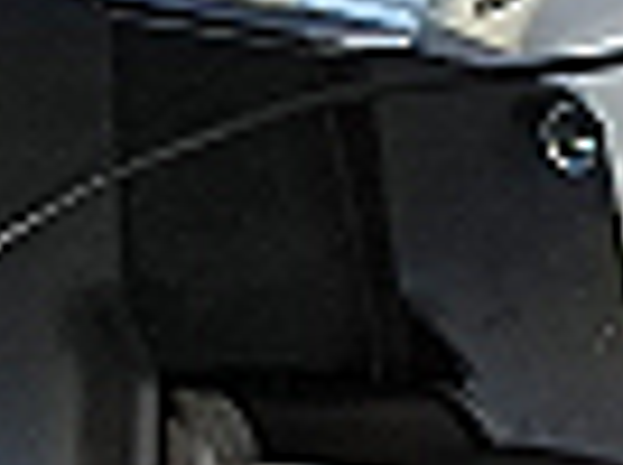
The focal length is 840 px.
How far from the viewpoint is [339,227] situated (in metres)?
0.584

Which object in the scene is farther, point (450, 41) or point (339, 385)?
point (450, 41)

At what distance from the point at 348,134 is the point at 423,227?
85mm

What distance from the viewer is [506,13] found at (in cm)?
81.1

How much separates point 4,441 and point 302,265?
0.760ft

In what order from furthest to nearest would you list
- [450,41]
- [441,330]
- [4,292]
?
[450,41], [441,330], [4,292]

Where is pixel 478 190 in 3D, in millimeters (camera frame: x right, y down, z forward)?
(117, -30, 623)

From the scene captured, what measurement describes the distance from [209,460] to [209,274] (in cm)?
16.5

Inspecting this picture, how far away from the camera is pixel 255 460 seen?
0.360 m

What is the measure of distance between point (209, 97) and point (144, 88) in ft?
0.159

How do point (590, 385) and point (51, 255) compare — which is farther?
point (590, 385)

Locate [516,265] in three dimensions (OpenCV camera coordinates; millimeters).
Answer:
(143, 23, 623)

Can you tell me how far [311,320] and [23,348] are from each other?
0.198 metres

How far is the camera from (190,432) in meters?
0.380

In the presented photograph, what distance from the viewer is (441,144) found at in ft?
2.025

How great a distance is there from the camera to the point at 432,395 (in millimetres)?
463

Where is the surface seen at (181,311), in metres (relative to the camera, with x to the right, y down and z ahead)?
(-0.078, 0.047, 0.493)

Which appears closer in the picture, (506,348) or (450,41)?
(506,348)

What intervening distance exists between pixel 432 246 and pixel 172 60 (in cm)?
21.7

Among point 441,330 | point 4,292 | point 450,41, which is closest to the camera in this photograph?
point 4,292

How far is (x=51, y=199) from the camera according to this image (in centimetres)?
44.0

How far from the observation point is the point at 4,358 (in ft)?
1.320

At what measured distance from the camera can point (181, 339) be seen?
48.6 centimetres
